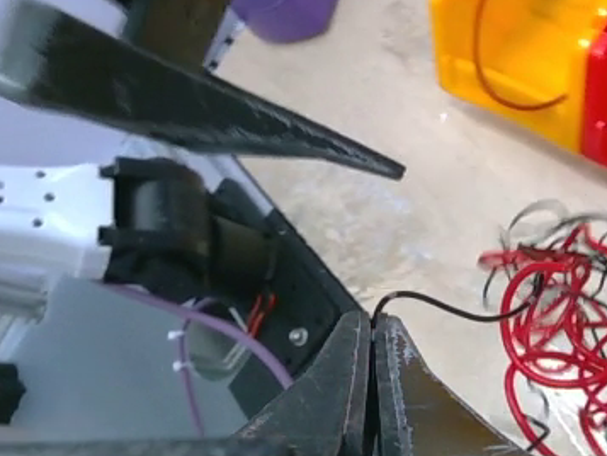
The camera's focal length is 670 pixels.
Operator: In this image, is the spot at pixel column 363, row 254 over 90cm away from the camera?
Robot: No.
Operator: Roughly how far is the spot at pixel column 213, row 330 from the spot at pixel column 135, row 405 in the actual scene? Report lengths in cm. Round it. Answer in a sentence.
Robot: The 3D distance between the spot at pixel column 213, row 330 and the spot at pixel column 135, row 405 comes to 12cm.
Operator: What's the z-distance of the spot at pixel column 352, row 97 from the camera? Report lengths in cm. Round it. Answer in a sentence.
Robot: Seen from the camera, the spot at pixel column 352, row 97 lies at a depth of 55cm.
Operator: What depth does the camera see the spot at pixel column 213, row 330 at? Report lengths in cm. Round it. Answer in a sentence.
Robot: The distance between the camera and the spot at pixel column 213, row 330 comes out to 58cm.
